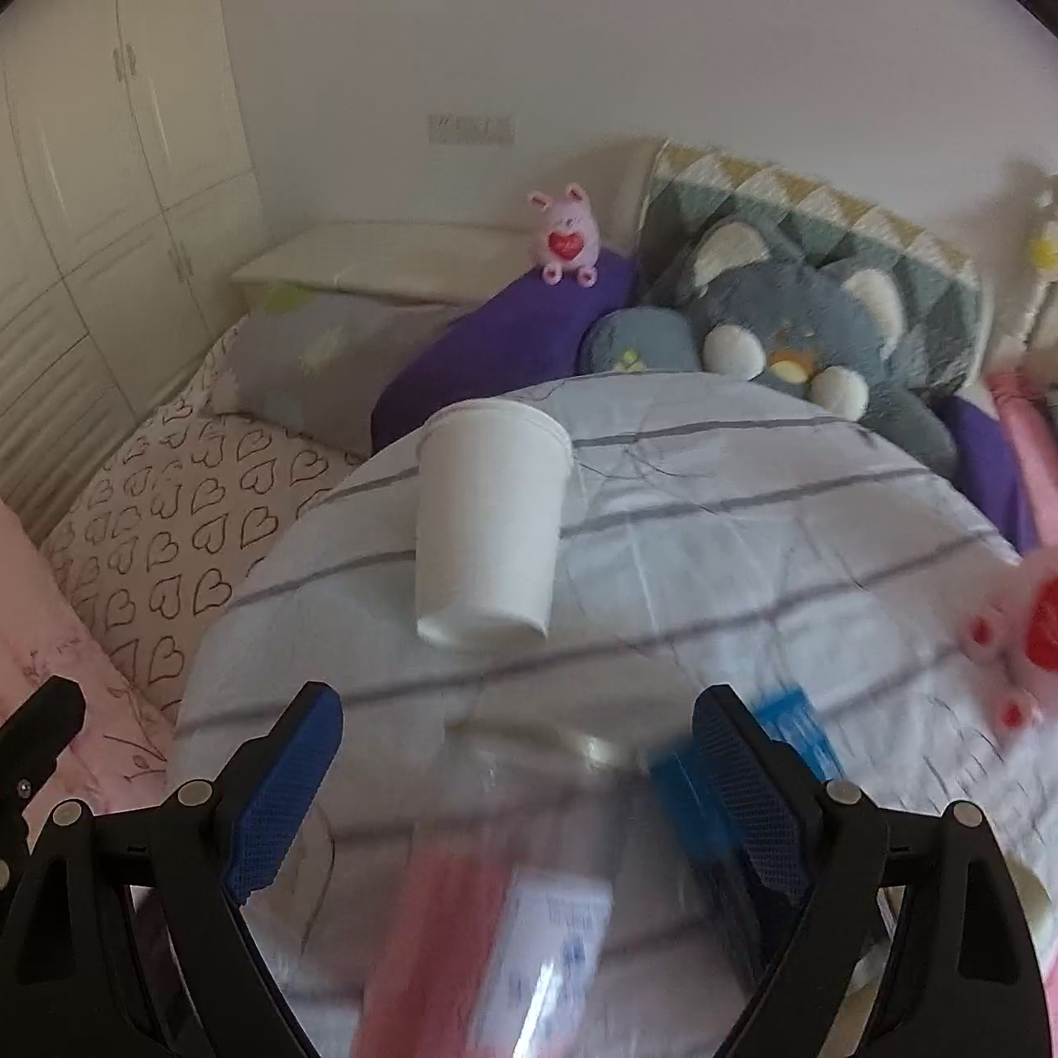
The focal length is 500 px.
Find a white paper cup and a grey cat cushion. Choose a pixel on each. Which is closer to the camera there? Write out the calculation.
White paper cup: pixel (488, 522), depth ≈ 19.5 cm
Grey cat cushion: pixel (810, 326), depth ≈ 60.9 cm
Depths: 19.5 < 60.9
Closer: white paper cup
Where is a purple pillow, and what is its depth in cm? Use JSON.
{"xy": [517, 334], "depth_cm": 63.3}
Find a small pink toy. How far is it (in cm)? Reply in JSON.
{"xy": [570, 237], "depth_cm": 66.9}
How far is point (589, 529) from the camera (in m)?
0.257
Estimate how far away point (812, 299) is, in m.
0.591
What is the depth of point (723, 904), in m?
0.128
